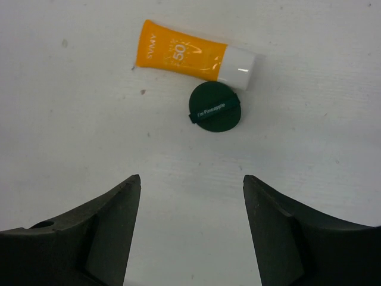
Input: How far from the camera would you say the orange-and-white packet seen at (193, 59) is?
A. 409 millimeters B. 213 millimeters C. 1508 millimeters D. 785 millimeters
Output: B. 213 millimeters
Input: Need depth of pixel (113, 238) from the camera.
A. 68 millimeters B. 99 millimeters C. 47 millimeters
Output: B. 99 millimeters
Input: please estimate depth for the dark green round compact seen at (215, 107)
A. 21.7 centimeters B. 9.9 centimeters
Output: A. 21.7 centimeters
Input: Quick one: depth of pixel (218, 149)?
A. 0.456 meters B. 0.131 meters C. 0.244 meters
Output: C. 0.244 meters
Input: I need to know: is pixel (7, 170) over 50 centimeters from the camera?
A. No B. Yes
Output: A. No
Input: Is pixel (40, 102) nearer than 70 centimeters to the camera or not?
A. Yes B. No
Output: A. Yes
